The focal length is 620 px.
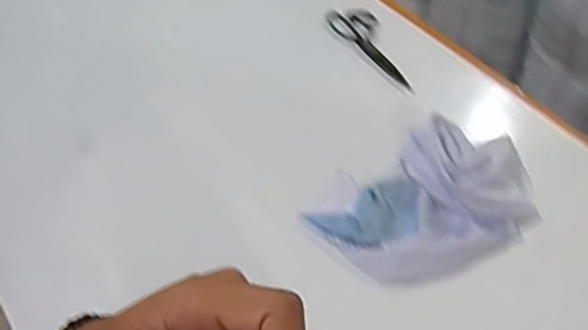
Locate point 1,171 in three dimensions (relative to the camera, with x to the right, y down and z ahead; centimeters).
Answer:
(-79.7, 1.6, 167.9)

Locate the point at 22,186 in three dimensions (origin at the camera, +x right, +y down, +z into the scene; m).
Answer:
(-0.753, 0.059, 1.706)

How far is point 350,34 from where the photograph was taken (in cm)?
106.8

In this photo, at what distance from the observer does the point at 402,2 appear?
6.138 feet

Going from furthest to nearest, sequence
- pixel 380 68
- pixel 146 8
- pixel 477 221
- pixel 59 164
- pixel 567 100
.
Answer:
pixel 59 164, pixel 567 100, pixel 146 8, pixel 380 68, pixel 477 221

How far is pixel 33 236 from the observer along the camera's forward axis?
177.8cm

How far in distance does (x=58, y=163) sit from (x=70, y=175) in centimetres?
4.9

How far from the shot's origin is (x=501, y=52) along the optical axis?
5.438ft

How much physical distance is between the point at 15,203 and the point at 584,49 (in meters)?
1.53

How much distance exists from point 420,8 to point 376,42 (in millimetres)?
855

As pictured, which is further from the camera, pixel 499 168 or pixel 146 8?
pixel 146 8

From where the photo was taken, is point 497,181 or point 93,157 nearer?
point 497,181

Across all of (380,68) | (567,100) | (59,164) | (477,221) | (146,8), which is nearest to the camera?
(477,221)

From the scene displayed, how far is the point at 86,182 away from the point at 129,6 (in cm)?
56.0

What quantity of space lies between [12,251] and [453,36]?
1.41 meters

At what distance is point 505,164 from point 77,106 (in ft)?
3.85

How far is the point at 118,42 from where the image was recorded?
141.1cm

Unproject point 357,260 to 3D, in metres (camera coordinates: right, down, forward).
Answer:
(0.079, 0.119, 0.764)

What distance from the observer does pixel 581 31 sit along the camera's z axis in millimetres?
1398

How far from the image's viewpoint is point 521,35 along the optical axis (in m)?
1.57

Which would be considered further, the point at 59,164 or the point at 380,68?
the point at 59,164

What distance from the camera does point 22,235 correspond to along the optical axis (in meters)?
1.79

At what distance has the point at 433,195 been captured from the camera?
31.27 inches
